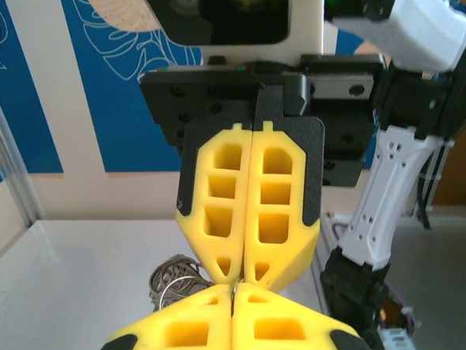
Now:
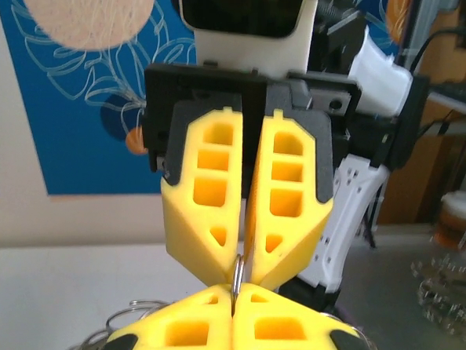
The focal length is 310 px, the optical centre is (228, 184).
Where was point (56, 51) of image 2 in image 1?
[110, 35]
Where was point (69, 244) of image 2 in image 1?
[125, 218]
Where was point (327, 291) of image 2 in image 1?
[374, 269]
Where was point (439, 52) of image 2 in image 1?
out of view
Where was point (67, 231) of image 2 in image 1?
[122, 205]
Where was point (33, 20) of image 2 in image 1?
[90, 6]
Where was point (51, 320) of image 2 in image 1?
[112, 284]
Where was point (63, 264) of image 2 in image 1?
[121, 236]
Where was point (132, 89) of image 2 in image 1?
hidden
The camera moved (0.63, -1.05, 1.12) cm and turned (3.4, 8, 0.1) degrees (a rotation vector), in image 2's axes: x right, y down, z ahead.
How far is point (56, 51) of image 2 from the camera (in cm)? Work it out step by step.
Same point in image 1: (110, 35)
Lens distortion: small
Without the rotation = (110, 35) rotated by (-3.4, -8, -0.1) degrees = (61, 48)
Shift in x = 61 − 56 = 5 px, too small to triangulate
Estimated depth ≈ 59.0 cm
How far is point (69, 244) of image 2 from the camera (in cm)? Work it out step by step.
Same point in image 1: (125, 218)
Lens distortion: small
Without the rotation = (125, 218) rotated by (-3.4, -8, -0.1) degrees = (73, 240)
Shift in x = 73 − 69 = 4 px, too small to triangulate
Estimated depth ≈ 78.3 cm
